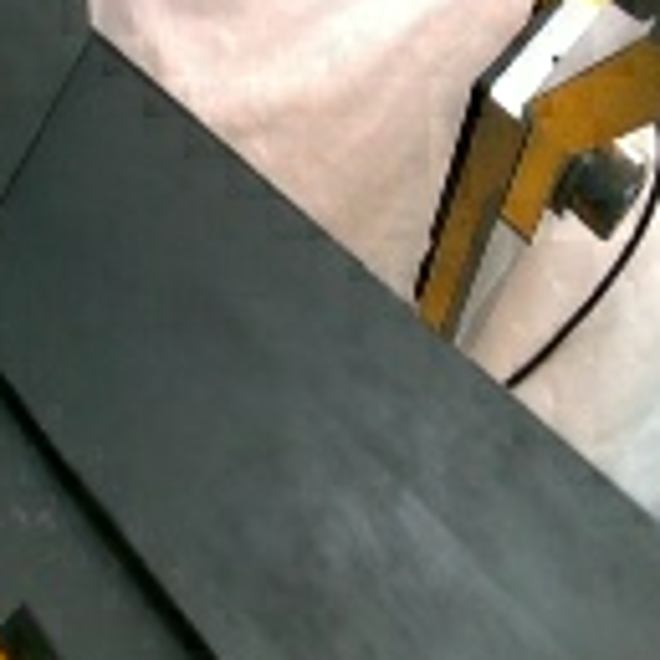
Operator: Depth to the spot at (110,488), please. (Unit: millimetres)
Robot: ~404 mm.
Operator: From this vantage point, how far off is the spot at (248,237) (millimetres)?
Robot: ~504 mm.
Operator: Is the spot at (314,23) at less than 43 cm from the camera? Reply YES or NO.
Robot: NO.
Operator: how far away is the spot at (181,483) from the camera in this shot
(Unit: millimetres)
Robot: ~411 mm.
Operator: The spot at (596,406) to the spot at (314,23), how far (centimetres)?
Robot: ~28.6 cm.
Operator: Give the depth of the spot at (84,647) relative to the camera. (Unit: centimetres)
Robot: ~33.1 cm.
